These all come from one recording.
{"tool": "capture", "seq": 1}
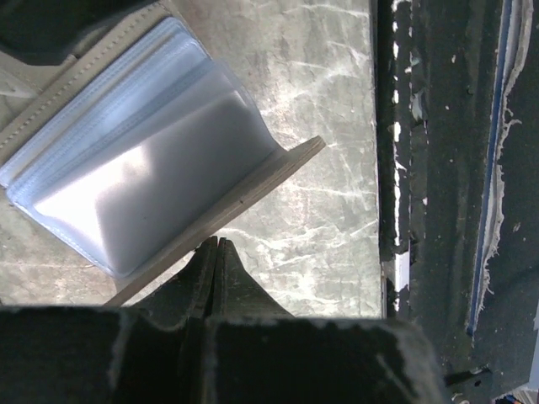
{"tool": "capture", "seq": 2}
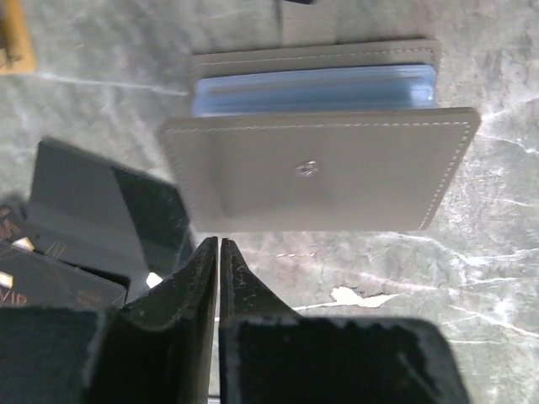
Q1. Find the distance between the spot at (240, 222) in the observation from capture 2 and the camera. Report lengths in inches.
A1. Close to 6.7 inches.

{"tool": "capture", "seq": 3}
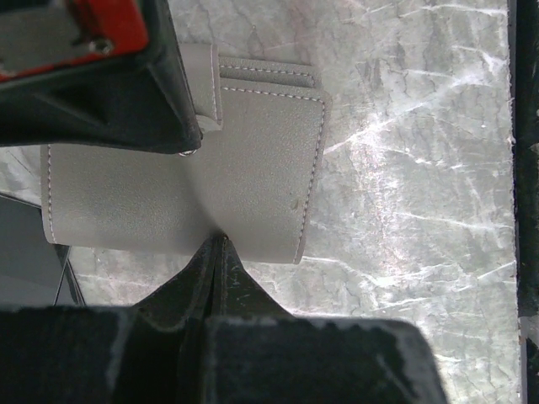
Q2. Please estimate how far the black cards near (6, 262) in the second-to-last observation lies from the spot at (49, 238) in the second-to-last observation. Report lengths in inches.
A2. I'd say 1.4 inches.

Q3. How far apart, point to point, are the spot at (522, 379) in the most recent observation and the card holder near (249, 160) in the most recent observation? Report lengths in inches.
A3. 7.3 inches or so.

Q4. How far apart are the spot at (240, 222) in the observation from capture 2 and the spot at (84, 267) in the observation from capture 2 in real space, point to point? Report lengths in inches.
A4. About 3.9 inches.

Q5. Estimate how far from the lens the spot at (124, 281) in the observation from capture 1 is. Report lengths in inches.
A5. The depth is 6.2 inches.

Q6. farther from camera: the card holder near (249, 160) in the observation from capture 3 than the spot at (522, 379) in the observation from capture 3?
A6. No

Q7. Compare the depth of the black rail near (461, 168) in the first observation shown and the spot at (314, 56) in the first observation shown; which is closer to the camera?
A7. Closer: the spot at (314, 56) in the first observation shown

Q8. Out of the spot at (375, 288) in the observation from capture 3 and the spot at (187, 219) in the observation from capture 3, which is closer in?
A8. I'd say the spot at (187, 219) in the observation from capture 3.

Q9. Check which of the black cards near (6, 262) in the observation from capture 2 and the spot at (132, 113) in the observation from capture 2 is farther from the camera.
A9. The black cards near (6, 262) in the observation from capture 2 is further.

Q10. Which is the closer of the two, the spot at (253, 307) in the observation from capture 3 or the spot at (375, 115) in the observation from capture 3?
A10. The spot at (253, 307) in the observation from capture 3 is closest.

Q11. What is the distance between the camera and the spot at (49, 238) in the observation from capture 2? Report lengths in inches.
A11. Depth: 7.5 inches.

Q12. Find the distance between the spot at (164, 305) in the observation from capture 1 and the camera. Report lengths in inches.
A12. It's about 3.1 inches away.

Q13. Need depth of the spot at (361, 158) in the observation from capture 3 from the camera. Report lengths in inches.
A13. Roughly 6.3 inches.

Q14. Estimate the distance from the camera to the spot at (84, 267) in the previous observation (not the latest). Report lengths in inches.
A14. About 7.8 inches.

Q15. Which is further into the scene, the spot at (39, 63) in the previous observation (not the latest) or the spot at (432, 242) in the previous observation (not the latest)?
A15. That would be the spot at (432, 242) in the previous observation (not the latest).

